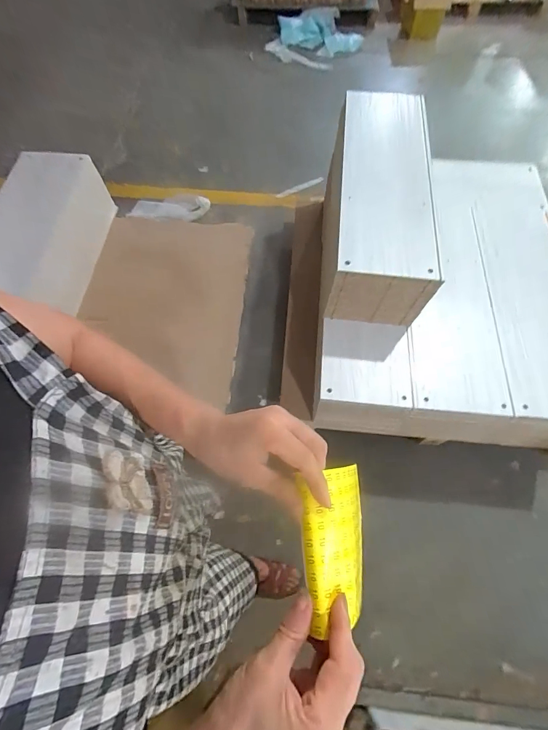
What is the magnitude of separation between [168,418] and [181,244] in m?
1.49

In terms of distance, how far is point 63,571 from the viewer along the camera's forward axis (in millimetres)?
193

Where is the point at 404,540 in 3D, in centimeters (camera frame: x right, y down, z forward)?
(46.2, 61.8, 121.3)

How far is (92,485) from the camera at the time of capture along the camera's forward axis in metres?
0.23

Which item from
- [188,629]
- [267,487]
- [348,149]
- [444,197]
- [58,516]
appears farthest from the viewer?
[444,197]

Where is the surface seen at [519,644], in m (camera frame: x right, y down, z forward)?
(0.735, 0.838, 1.030)

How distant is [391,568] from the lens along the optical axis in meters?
1.17

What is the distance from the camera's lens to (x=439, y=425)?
42.94 inches

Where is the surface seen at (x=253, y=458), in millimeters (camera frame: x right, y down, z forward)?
(-17, 78, 284)

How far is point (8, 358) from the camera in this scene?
225 mm

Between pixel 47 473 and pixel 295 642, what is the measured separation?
0.21 meters

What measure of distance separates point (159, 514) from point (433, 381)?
1267 mm

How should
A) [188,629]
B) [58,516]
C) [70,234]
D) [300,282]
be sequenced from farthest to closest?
[70,234] > [300,282] > [188,629] > [58,516]

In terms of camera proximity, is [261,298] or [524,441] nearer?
[524,441]

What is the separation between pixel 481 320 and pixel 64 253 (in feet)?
7.11

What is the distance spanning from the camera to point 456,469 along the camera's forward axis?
126.8 cm

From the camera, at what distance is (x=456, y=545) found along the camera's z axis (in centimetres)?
119.4

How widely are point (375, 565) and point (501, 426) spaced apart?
2.013ft

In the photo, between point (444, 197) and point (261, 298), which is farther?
point (261, 298)

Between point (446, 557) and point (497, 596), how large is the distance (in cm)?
17.1

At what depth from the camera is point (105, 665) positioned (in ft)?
0.65

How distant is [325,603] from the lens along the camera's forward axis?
26.2 centimetres

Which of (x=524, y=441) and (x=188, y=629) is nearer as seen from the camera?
(x=188, y=629)
